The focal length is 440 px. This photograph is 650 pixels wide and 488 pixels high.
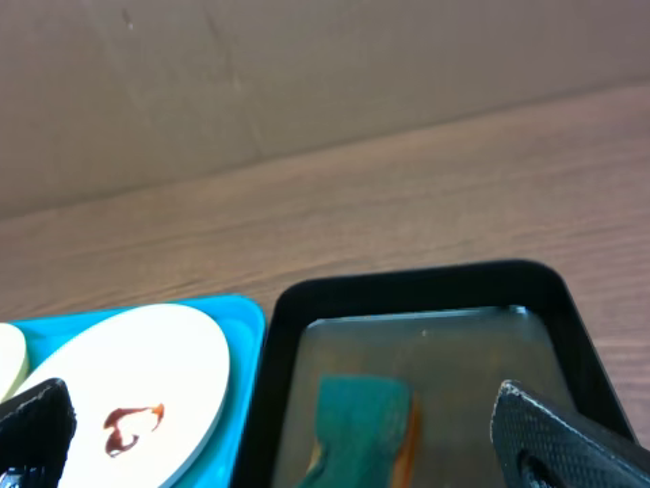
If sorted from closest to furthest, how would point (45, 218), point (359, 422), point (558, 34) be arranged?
point (359, 422) → point (558, 34) → point (45, 218)

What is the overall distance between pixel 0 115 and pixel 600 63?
0.81m

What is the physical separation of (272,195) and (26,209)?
0.49 metres

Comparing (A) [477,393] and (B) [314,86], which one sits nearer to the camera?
(A) [477,393]

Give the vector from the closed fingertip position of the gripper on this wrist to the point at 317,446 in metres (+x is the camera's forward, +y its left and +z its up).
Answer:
(0.152, -0.005, -0.079)

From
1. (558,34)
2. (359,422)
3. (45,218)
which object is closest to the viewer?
(359,422)

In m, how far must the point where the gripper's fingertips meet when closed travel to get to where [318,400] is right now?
0.18

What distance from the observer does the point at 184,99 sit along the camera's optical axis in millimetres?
585

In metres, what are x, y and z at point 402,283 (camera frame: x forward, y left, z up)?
(0.324, -0.055, -0.029)

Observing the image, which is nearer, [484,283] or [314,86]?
[484,283]

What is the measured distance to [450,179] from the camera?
482 mm

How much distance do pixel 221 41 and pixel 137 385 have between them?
16.48 inches

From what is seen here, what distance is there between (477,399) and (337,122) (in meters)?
0.42

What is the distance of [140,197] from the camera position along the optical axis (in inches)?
25.77

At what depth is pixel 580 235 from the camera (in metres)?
0.37

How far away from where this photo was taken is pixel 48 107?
598mm

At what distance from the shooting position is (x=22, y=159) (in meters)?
0.66

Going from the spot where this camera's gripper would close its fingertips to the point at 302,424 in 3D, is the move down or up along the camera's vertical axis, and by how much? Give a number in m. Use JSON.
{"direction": "down", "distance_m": 0.081}

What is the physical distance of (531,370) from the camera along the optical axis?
280 mm

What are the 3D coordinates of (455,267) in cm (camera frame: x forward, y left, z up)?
(31.2, -8.9, -1.6)

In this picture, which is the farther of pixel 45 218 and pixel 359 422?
pixel 45 218

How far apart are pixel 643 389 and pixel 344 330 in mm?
179

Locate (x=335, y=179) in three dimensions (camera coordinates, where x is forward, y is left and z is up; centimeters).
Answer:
(54.6, -1.1, 7.9)

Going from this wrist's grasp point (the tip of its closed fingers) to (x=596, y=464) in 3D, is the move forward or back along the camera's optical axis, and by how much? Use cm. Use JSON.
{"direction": "back", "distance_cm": 2.5}

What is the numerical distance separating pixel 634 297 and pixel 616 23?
1.212ft

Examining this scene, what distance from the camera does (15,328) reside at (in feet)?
1.31

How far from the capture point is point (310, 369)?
0.32 metres
